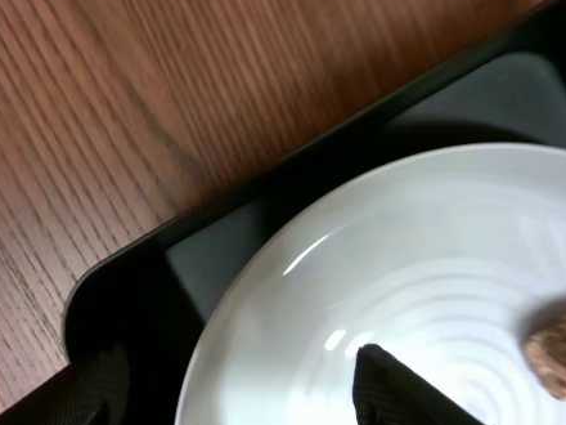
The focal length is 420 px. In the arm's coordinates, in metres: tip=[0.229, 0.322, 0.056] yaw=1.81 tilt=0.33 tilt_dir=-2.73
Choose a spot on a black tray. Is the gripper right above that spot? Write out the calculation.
Black tray: at (547, 86)
Going straight down, the gripper lands at: (246, 301)
Offset right in the picture ≈ 0.101 m
Offset up in the picture ≈ 0.071 m
Picture right, in the arm's axes = (cos(yaw), sin(yaw)) = (cos(1.81), sin(1.81)) = (-0.237, 0.972)
Picture up, in the arm's axes = (-sin(yaw), cos(yaw)) = (-0.972, -0.237)
Move = offset right × picture right + offset up × picture up = 0.101 × (-0.237, 0.972) + 0.071 × (-0.972, -0.237) = (-0.093, 0.081) m
Goal = tip + move = (0.229, 0.322) + (-0.093, 0.081) = (0.136, 0.403) m
Length of the move = √((-0.093)² + 0.081²) = 0.123 m
Lined up (within 0.02 m)? 0.123 ≥ 0.02, so no
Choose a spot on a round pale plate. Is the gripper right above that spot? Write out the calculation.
Round pale plate: at (479, 231)
Going straight down, the gripper lands at: (246, 301)
Offset right in the picture ≈ 0.078 m
Offset up in the picture ≈ 0.022 m
Picture right, in the arm's axes = (cos(yaw), sin(yaw)) = (cos(1.81), sin(1.81)) = (-0.237, 0.972)
Picture up, in the arm's axes = (-sin(yaw), cos(yaw)) = (-0.972, -0.237)
Move = offset right × picture right + offset up × picture up = 0.078 × (-0.237, 0.972) + 0.022 × (-0.972, -0.237) = (-0.040, 0.071) m
Goal = tip + move = (0.229, 0.322) + (-0.040, 0.071) = (0.189, 0.393) m
Length of the move = √((-0.040)² + 0.071²) = 0.081 m
Lined up (within 0.02 m)? 0.081 ≥ 0.02, so no
